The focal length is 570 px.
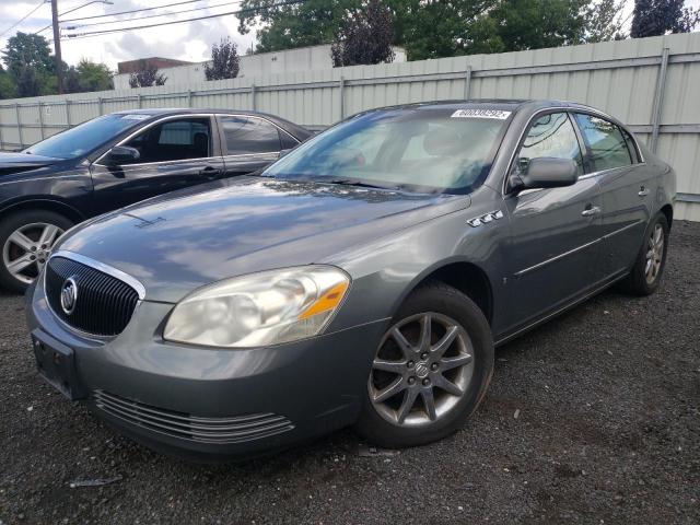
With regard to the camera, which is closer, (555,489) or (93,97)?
(555,489)

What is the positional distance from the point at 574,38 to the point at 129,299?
43682 millimetres

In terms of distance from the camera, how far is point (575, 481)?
7.37 ft

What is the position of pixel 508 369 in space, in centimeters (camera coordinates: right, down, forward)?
(92, 62, 329)

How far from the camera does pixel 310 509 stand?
2.06 metres

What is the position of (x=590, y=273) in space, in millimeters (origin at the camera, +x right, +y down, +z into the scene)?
(1513, 72, 3584)

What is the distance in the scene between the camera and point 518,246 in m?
2.83

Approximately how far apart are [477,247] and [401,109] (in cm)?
140

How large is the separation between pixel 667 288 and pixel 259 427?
4320 millimetres

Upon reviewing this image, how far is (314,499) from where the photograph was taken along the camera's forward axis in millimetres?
2113

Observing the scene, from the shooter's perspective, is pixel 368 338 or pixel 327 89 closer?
pixel 368 338

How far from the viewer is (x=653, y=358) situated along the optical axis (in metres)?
3.49

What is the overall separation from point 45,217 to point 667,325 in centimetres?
485

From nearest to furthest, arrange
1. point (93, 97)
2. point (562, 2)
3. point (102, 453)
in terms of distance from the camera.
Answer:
point (102, 453) → point (93, 97) → point (562, 2)

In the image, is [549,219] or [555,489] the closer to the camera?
[555,489]

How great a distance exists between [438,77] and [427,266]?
8.40 metres

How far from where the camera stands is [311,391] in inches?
77.7

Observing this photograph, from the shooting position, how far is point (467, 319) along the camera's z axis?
2480mm

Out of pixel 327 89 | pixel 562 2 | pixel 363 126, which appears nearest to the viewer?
pixel 363 126

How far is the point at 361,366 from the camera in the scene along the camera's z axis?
2.10m

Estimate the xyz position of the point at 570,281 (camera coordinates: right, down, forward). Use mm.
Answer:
(1306, 113, 3369)

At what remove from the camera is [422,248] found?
2.33 m

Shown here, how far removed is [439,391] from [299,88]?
10.9m
